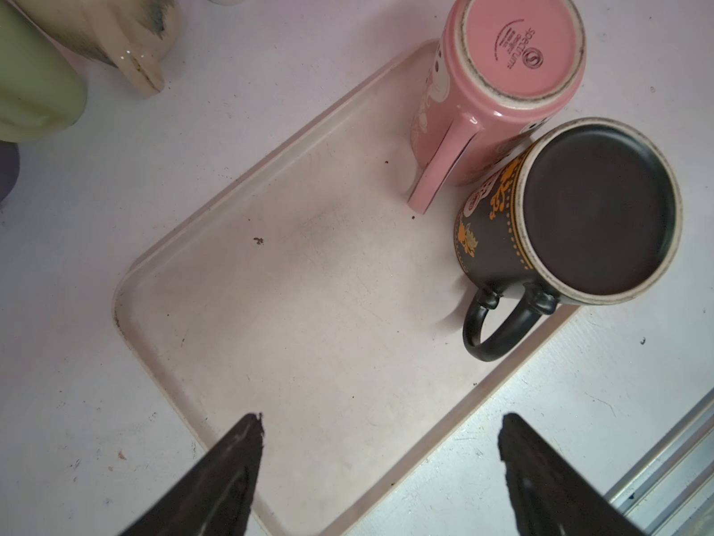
distance from camera to the surface at 284,369?
Options: 27 cm | 53 cm
27 cm
Quick one: the surface at 454,57 or the surface at 168,310, which is farther out from the camera?
Options: the surface at 454,57 | the surface at 168,310
the surface at 168,310
Camera distance of the tray at 297,302?
Options: 27 cm | 13 cm | 55 cm
27 cm
